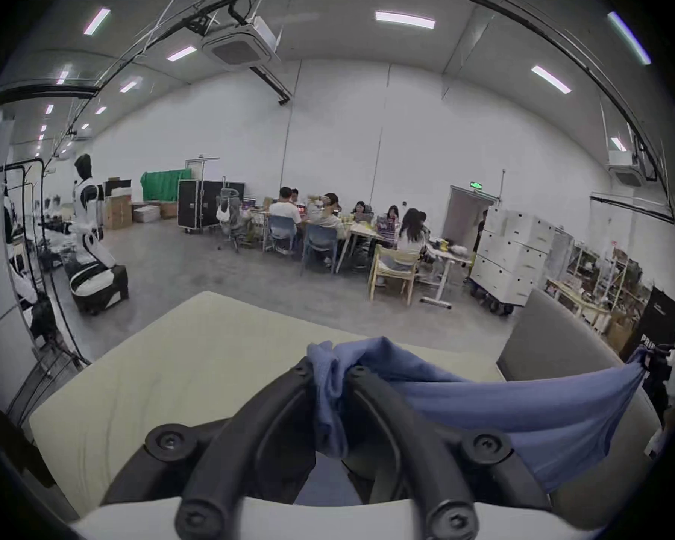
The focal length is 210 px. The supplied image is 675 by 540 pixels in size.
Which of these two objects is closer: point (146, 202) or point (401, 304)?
point (401, 304)

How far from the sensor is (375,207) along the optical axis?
543.7cm

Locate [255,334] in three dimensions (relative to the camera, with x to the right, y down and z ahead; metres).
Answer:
(-0.420, 0.333, 1.018)

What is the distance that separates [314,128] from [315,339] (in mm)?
5804

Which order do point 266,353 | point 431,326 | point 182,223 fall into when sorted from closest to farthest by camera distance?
point 266,353, point 431,326, point 182,223

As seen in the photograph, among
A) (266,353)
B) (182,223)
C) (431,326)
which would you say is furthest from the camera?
(182,223)

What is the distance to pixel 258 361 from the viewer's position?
0.84 metres

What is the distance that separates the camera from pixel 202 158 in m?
5.73

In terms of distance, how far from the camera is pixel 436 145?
4.63 meters

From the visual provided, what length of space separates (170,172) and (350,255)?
7.40 meters

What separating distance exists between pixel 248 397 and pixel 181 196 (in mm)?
5223

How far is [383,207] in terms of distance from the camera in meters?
5.40

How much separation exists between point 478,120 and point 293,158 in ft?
17.82

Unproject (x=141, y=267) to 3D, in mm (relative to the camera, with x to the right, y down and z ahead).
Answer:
(-2953, -22, 2326)

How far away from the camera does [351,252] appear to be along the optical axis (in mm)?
4194

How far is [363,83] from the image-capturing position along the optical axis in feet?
14.32

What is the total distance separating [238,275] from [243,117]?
5.59m

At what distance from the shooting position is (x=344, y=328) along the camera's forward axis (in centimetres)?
209.9

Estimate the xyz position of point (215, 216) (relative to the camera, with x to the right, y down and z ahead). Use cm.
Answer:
(-308.3, -134.3, 472.0)

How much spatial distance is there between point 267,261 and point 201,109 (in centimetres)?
687.6

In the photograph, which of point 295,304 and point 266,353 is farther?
point 295,304

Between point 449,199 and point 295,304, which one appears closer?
point 295,304

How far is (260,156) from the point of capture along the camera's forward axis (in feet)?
17.99
